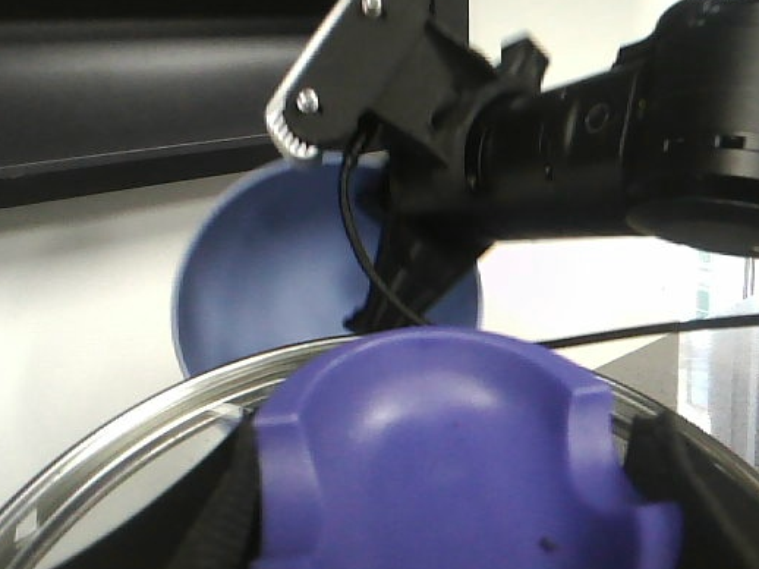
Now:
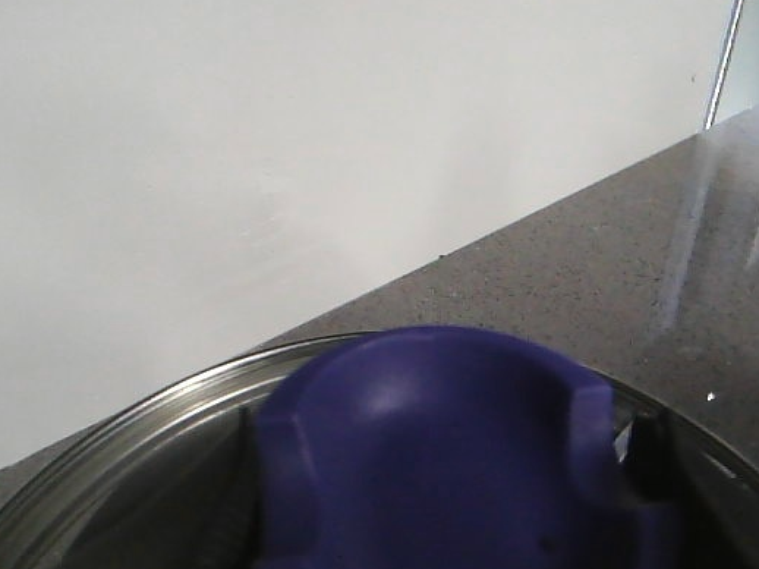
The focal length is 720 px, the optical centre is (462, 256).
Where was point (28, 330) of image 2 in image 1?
hidden
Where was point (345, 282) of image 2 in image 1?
hidden
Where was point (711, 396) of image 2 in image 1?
hidden
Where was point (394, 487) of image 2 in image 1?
moved
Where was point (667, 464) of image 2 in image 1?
on the gripper
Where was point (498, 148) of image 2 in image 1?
hidden
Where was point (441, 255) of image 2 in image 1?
hidden
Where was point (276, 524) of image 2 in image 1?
moved
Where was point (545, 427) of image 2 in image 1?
moved
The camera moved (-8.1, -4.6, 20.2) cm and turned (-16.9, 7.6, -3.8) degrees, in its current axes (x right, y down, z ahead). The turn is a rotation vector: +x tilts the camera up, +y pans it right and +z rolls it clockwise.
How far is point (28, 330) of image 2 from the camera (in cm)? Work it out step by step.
Same point in image 1: hidden, so can't triangulate
Depth ≈ 34.5 cm
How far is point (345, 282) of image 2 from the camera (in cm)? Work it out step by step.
Same point in image 1: hidden, so can't triangulate
Depth ≈ 47.2 cm
